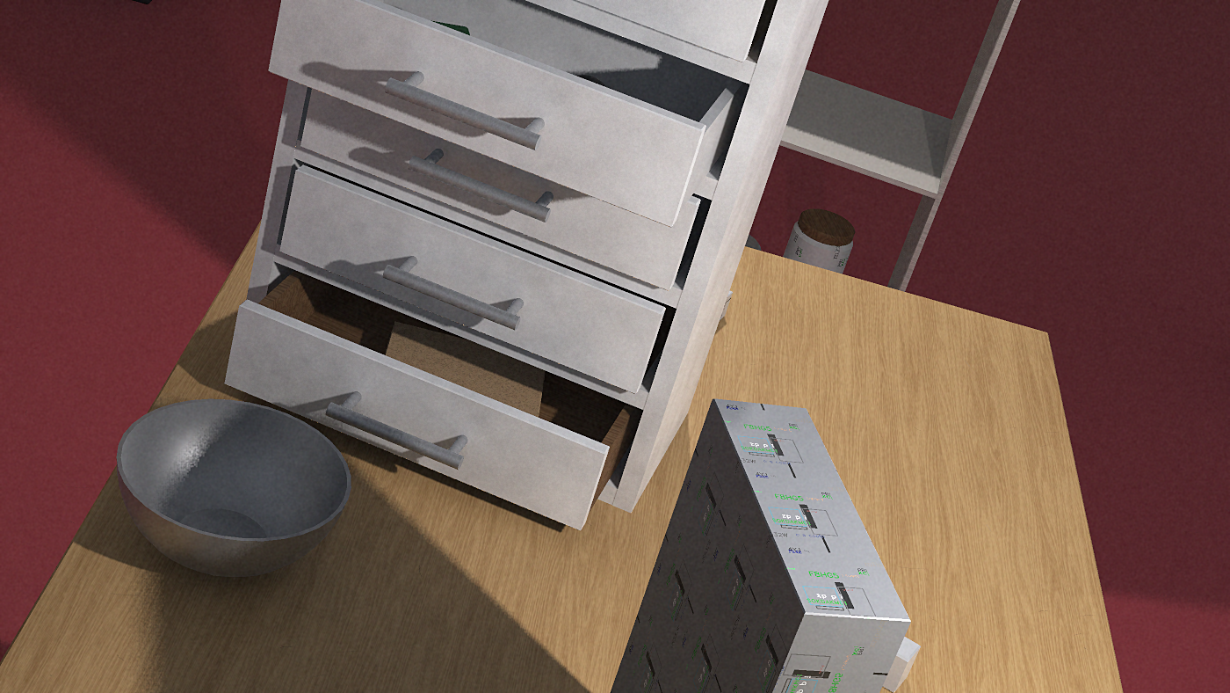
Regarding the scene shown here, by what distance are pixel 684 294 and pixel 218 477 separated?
371 millimetres

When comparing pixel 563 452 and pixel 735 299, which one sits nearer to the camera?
pixel 563 452

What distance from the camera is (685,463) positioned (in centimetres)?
160.6

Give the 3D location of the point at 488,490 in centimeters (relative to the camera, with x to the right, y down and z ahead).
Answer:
(-9.8, 11.1, 146.5)

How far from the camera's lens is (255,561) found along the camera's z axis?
4.207 feet

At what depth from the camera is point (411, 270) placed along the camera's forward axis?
147.3 centimetres

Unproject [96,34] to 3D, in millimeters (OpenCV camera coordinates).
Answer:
(-943, -566, 3451)

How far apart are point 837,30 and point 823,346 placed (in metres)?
2.80

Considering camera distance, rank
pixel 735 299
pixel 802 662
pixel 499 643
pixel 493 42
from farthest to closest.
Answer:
pixel 735 299 > pixel 493 42 > pixel 499 643 > pixel 802 662

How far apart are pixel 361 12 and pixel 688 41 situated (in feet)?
0.74

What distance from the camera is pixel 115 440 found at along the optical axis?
2.46m

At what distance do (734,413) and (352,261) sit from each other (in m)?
0.48

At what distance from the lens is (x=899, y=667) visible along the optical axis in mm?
1406

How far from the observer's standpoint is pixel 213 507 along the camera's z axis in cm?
138.5

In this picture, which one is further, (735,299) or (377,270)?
(735,299)

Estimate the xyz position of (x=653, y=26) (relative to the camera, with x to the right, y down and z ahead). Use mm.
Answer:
(27, -224, 1328)

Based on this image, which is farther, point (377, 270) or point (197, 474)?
point (377, 270)

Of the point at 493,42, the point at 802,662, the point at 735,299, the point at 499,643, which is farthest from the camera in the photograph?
the point at 735,299

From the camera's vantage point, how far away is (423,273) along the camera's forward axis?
1.47m

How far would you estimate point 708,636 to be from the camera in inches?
42.62

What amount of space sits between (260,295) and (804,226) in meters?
1.16

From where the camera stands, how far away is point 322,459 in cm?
138.6

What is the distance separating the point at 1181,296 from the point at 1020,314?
453 millimetres
